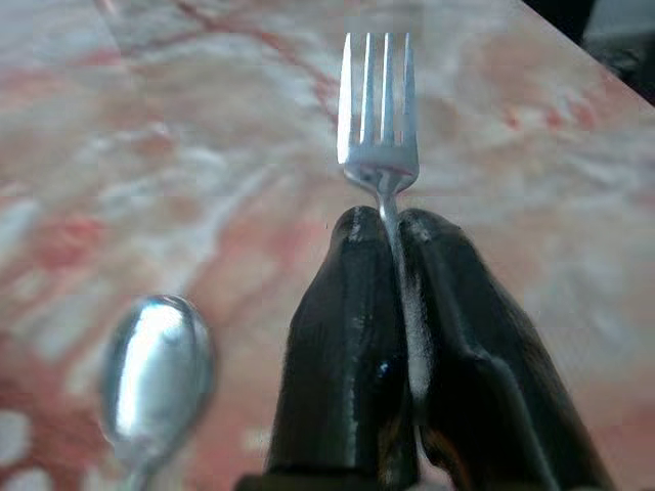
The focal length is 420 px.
Give me the depth of the fork seen at (380, 159). (in inches)
4.7 in
What's the additional depth of pixel (116, 170) compared with pixel (481, 163) (inches)?
1.6 in
distance camera pixel (643, 114)
(in inches)
9.4 in
